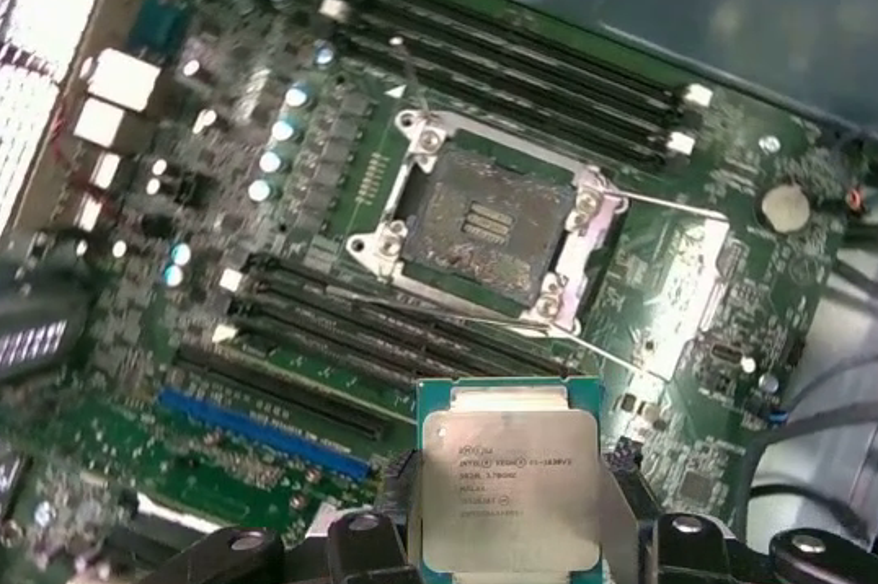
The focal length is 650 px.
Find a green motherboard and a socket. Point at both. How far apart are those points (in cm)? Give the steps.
Green motherboard: at (281, 359), depth ≈ 26.6 cm
Socket: at (483, 222), depth ≈ 26.7 cm
Gap in the image plane ≈ 10.0 cm
Depth gap = 26.7 - 26.6 = 0.1 cm
Straight-line distance = √(gap in the image plane² + depth gap²) = √(10.0² + 0.1²) = 10.0 cm
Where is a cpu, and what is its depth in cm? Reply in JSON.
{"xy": [511, 480], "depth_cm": 15.1}
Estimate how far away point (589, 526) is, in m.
0.150
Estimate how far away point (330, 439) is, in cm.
26.8
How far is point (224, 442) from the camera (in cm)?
24.5
